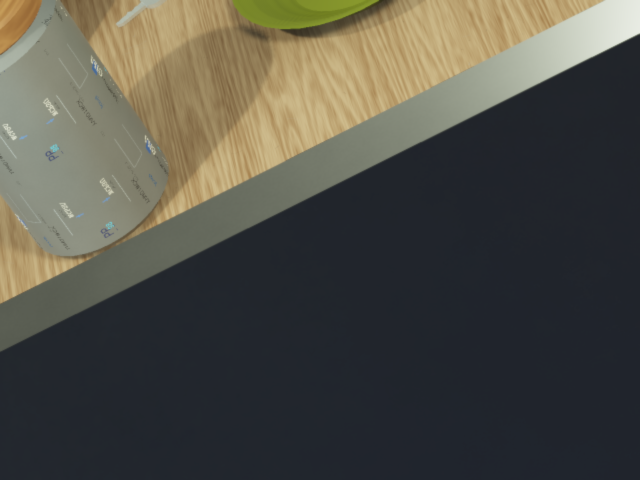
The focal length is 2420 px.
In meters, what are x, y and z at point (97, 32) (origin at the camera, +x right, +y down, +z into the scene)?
(-0.134, -0.125, 1.457)

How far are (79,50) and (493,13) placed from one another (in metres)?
0.223

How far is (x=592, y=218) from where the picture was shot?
672 millimetres

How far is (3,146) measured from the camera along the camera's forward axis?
124.6 cm

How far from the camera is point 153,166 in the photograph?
129.8cm

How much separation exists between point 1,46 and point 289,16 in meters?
0.204

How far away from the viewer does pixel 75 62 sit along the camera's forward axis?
1.244 metres

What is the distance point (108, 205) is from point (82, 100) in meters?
0.062

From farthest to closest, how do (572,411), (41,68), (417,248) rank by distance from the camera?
1. (41,68)
2. (572,411)
3. (417,248)

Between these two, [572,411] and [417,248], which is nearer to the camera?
[417,248]

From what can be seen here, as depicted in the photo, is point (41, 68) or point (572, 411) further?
point (41, 68)

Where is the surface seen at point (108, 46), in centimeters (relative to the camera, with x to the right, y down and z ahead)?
(-12.6, -11.5, 144.0)

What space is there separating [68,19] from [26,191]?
94 mm

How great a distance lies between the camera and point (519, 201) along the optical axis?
2.179 feet

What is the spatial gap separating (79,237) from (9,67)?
11.5 cm

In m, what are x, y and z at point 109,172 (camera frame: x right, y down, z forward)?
(-0.111, -0.036, 1.271)

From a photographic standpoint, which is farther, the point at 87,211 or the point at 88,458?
the point at 87,211

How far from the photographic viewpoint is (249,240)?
0.656 m

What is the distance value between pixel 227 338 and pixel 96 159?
600 millimetres

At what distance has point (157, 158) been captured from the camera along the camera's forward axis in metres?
1.305

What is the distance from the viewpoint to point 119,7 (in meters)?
1.465

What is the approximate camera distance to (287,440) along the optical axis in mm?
703

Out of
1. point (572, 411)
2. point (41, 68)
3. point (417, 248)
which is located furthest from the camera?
point (41, 68)
